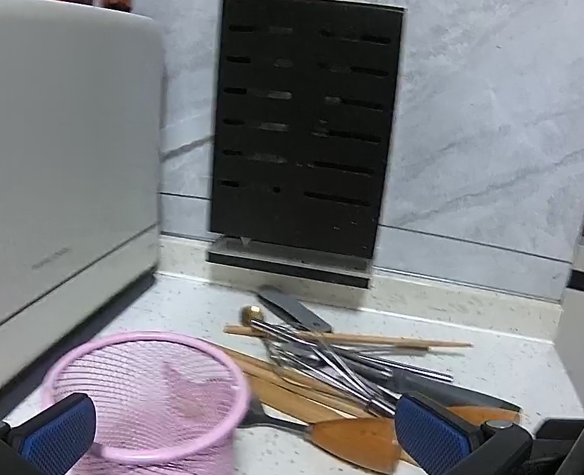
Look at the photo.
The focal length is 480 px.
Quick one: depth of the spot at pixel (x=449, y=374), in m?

0.348 m.

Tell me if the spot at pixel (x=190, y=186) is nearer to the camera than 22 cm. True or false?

False.

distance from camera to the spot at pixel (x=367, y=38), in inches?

13.3 in.

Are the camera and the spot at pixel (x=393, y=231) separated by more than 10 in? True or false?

True.

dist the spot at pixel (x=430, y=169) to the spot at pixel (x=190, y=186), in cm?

22.4 cm.

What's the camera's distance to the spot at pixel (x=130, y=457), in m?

0.136 m.

